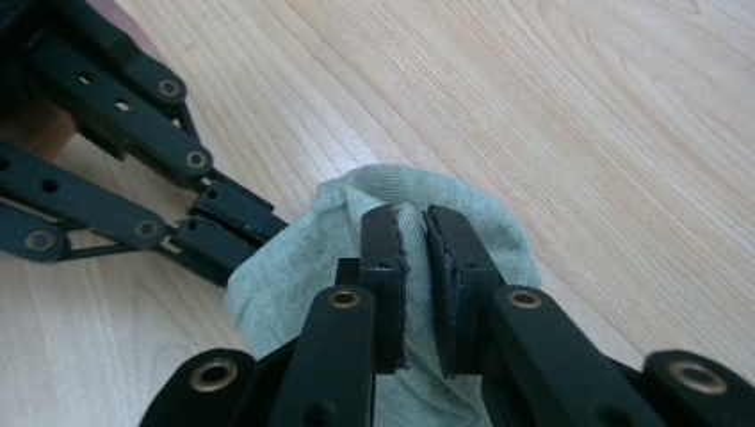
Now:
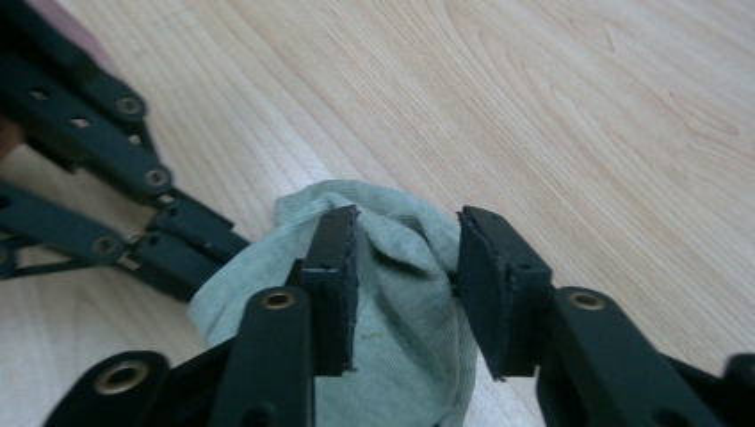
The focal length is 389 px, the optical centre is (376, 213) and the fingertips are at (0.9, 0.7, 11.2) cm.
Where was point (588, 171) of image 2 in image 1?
[667, 152]
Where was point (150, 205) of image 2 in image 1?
[191, 188]
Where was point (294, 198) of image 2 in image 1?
[335, 183]
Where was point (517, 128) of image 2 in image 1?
[582, 107]
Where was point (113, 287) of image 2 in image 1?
[163, 269]
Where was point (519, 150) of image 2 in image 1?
[584, 131]
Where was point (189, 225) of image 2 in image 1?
[228, 207]
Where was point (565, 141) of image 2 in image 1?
[639, 119]
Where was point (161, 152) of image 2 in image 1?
[200, 134]
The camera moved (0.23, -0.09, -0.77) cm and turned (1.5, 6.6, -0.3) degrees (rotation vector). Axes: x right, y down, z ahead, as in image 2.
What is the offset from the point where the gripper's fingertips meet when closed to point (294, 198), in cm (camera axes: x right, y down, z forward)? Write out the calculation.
Same point in image 1: (335, 183)
Lens distortion: small
Corrected for the turn = (335, 183) rotated by (-1.5, -6.6, 0.3) degrees = (289, 192)
Disparity in y = 192 − 198 = -6 px, too small to triangulate
Depth ≈ 15.8 cm
Right of the camera = (x − centre x) × depth ÷ focal length = (294 − 376) × 15.8 ÷ 389 = -3.3 cm
Down from the camera = (y − centre y) × depth ÷ focal length = (198 − 213) × 15.8 ÷ 389 = -0.6 cm
From the fingertips = (right, down, depth) − fingertips = (-3.3, -0.6, 15.8) − (0.9, 0.7, 11.2) = (-4.2, -1.3, 4.6) cm
Would the fingertips close on that exact spot? no
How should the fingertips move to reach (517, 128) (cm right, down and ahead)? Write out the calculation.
Same point in image 1: (582, 107)
Lens distortion: small, but the shift is too small to rely on once the turn is undone
Depth ≈ 18.9 cm
Right of the camera = (x − centre x) × depth ÷ focal length = (517 − 376) × 18.9 ÷ 389 = 6.9 cm
Down from the camera = (y − centre y) × depth ÷ focal length = (128 − 213) × 18.9 ÷ 389 = -4.1 cm
From the fingertips = (right, down, depth) − fingertips = (6.9, -4.1, 18.9) − (0.9, 0.7, 11.2) = (6.0, -4.8, 7.7) cm
Would the fingertips close on that exact spot? no
